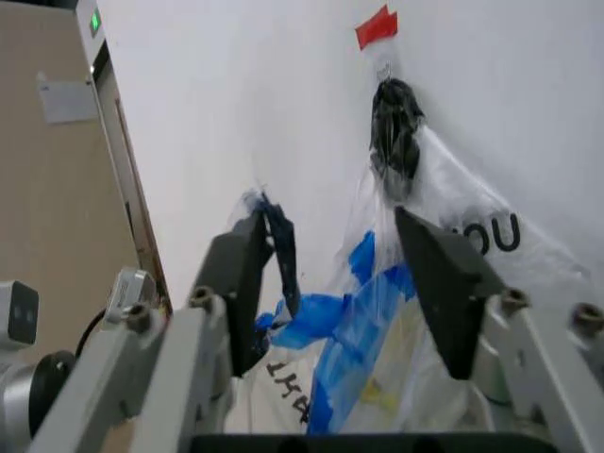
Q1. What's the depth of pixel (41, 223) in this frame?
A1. ~65.9 inches.

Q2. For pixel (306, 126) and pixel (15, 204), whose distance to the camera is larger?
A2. Pixel (15, 204).

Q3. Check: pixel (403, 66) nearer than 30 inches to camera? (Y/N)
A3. Y.

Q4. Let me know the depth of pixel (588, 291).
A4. ~11.6 inches.

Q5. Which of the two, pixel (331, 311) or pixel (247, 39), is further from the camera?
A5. Pixel (247, 39).

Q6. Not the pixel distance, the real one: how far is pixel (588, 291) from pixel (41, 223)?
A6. ~86.6 inches.

